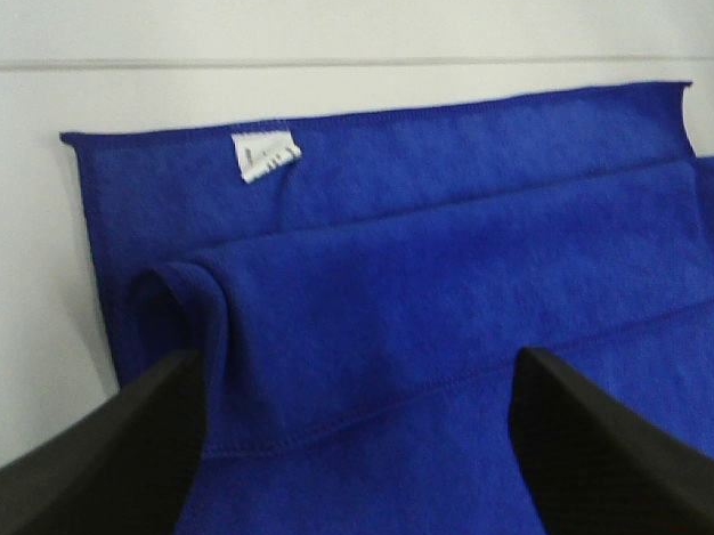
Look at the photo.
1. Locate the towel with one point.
(449, 302)
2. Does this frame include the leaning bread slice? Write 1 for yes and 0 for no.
0
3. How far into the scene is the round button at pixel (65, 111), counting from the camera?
Not in view
